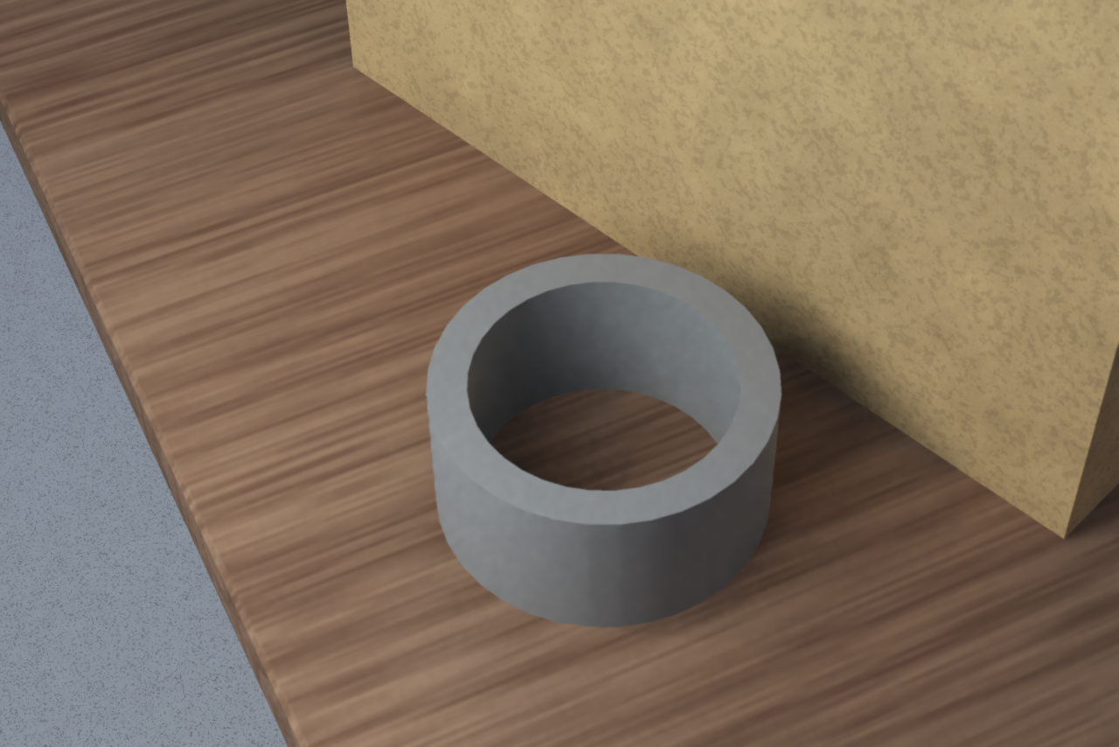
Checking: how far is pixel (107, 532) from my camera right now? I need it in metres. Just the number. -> 1.381
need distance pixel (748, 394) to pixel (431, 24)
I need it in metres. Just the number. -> 0.188
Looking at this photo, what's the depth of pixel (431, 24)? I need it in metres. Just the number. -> 0.709
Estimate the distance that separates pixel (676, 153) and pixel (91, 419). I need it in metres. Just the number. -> 0.867
